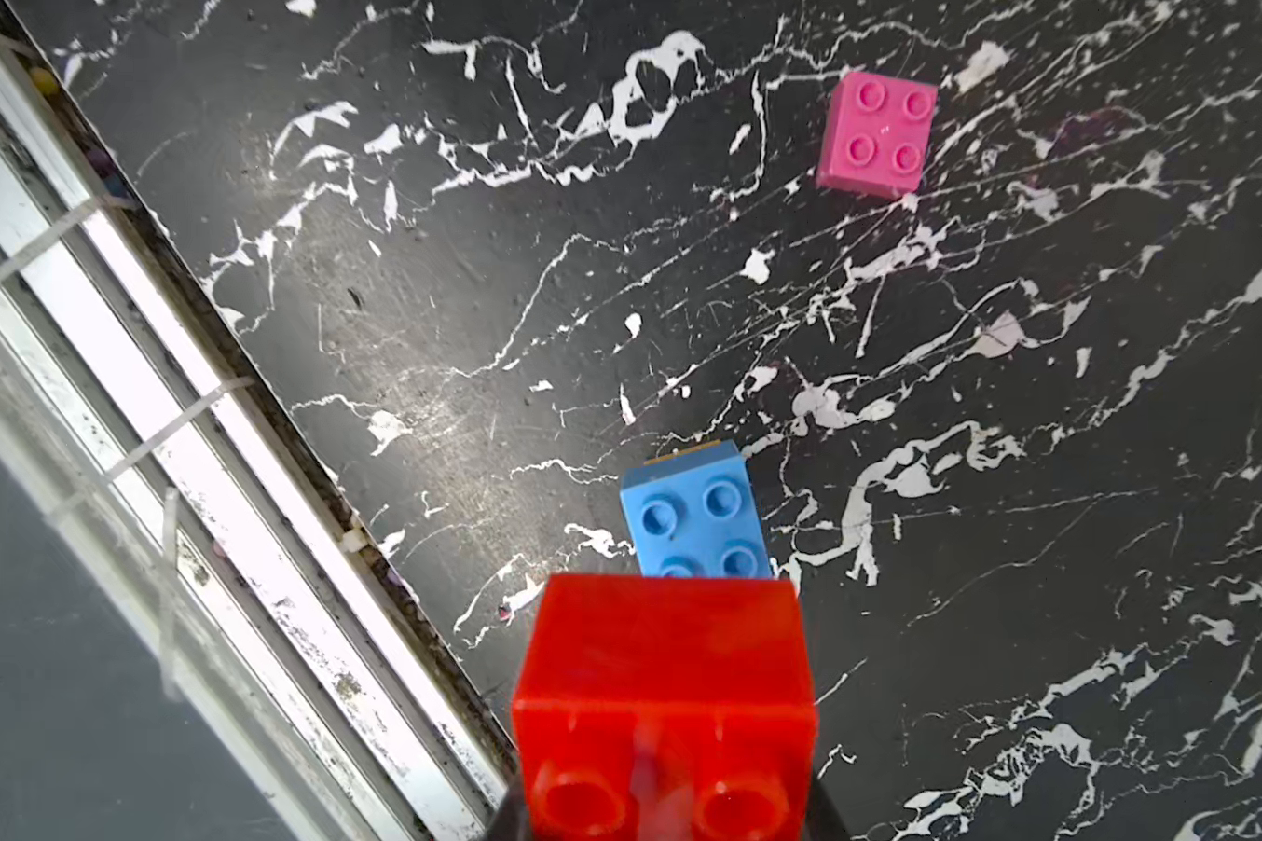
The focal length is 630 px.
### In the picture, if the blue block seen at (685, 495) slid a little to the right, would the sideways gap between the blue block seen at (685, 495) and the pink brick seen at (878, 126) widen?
no

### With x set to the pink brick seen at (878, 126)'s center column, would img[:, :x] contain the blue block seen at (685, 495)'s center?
yes

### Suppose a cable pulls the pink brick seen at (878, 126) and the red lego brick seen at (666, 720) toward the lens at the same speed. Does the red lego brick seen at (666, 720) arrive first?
yes

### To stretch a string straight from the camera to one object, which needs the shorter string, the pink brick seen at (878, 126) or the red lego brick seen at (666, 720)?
the red lego brick

